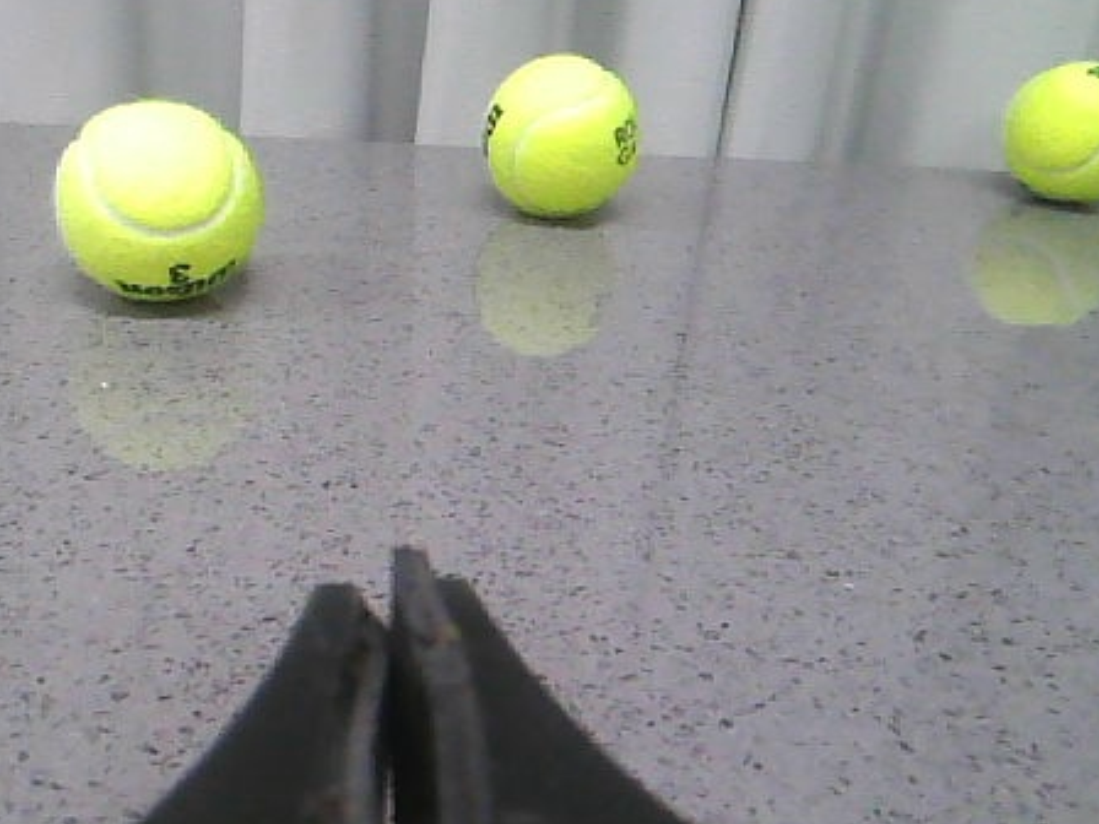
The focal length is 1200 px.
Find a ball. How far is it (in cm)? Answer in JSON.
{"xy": [155, 199], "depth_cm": 37.5}
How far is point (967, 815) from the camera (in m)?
0.210
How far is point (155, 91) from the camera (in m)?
0.653
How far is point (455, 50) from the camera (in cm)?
62.1
